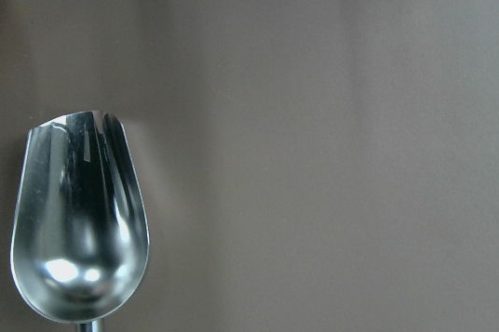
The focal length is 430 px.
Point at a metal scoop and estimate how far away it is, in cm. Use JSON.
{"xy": [79, 248], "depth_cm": 29.8}
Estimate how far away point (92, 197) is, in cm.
30.2
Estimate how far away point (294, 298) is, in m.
0.33
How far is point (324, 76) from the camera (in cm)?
32.2
